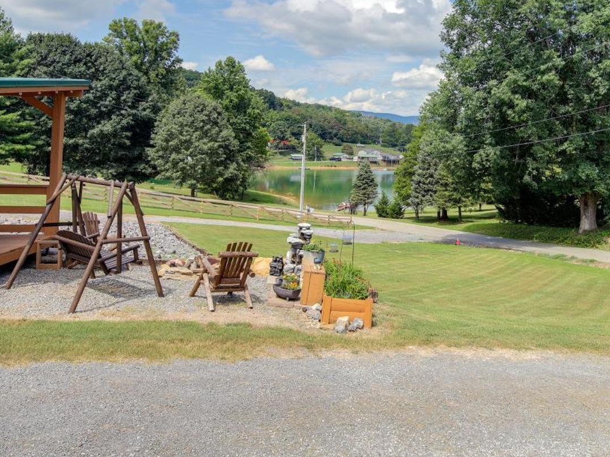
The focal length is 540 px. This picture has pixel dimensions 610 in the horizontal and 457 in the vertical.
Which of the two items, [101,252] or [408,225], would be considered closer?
[101,252]

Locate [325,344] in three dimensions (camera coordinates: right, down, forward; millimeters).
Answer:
(310, 1492, 7305)

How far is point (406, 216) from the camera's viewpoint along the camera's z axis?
173 feet

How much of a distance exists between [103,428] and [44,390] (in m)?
1.10

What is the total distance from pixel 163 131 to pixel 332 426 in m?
41.4

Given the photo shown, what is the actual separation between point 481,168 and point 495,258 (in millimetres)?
7315

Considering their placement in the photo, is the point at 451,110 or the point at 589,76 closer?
the point at 589,76

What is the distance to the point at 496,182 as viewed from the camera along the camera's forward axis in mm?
26441

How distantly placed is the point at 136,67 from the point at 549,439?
5854 centimetres

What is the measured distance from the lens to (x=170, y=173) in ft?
143

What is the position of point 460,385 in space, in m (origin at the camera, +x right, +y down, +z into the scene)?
(1.73, 1.72, 5.93)

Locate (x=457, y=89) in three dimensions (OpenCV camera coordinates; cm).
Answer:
(745, -680, 2491)

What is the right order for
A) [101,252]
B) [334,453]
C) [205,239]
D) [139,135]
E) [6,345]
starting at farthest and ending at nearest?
[139,135] → [205,239] → [101,252] → [6,345] → [334,453]

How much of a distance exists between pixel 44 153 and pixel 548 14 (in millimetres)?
37289

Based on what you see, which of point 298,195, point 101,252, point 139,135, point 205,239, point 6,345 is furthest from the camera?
point 298,195

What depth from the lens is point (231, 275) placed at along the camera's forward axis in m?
9.17

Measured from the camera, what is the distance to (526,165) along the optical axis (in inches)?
960

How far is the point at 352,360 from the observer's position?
672cm

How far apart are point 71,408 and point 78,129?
43681 millimetres

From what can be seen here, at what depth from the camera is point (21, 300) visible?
9076 millimetres

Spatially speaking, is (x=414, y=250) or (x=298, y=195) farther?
(x=298, y=195)

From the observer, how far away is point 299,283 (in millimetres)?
9505

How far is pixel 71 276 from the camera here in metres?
10.7
